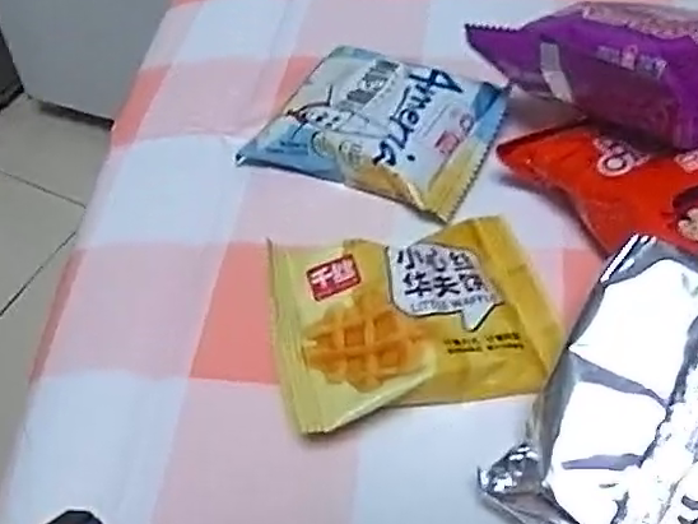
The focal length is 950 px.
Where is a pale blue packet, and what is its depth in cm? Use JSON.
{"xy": [370, 121], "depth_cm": 32.1}
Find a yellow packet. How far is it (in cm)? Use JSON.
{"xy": [447, 318], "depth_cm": 26.9}
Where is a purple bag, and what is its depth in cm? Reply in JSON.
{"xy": [674, 75], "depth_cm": 26.0}
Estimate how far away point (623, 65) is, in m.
0.265
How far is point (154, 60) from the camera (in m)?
0.398
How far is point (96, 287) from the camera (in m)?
0.304
